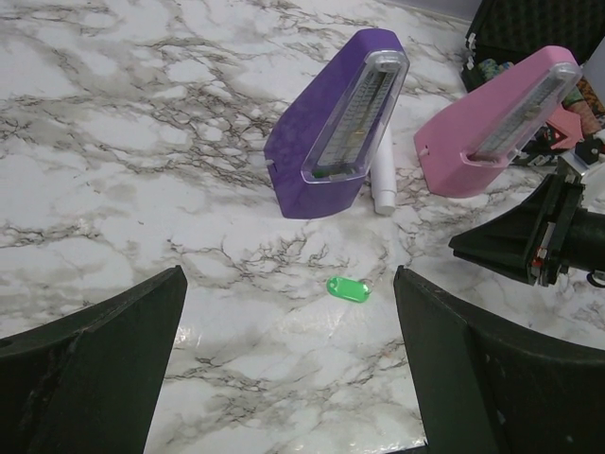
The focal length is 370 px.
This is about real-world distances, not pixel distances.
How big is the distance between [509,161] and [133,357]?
513mm

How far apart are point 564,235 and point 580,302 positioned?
26.1 centimetres

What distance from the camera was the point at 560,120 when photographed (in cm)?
64.9

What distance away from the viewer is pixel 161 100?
17.34 inches

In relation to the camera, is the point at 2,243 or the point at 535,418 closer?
the point at 535,418

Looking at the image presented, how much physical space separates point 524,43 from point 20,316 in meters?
0.851

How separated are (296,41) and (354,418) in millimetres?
517

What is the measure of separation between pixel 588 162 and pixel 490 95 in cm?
13.1

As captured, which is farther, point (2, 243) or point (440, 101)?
point (440, 101)

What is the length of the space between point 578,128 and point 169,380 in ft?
2.494

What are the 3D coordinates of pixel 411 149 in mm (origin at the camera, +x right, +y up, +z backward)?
(157, 120, -543)

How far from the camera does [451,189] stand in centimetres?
50.9

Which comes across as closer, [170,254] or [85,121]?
[170,254]

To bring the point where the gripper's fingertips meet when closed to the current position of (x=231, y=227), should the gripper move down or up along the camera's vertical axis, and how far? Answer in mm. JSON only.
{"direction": "up", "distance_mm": 23}

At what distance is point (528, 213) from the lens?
0.372 meters

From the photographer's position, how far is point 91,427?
85mm

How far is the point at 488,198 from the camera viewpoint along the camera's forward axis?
0.552 meters

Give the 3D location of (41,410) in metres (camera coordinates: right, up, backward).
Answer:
(-0.050, -0.034, -0.069)

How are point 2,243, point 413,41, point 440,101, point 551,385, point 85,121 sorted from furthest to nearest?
point 413,41, point 440,101, point 85,121, point 2,243, point 551,385

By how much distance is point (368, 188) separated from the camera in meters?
0.484

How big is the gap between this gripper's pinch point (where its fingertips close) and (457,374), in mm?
75

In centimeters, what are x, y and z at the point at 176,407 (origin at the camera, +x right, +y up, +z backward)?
(-11.1, -15.2, -31.8)

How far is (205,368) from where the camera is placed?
13.28 inches

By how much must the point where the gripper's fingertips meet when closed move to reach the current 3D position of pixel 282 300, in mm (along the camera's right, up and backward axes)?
(-18, -53, -237)

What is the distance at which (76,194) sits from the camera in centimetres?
36.4

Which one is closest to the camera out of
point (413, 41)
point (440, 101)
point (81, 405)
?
point (81, 405)

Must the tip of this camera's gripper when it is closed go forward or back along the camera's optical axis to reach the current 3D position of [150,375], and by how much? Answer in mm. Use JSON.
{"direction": "back", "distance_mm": 33}
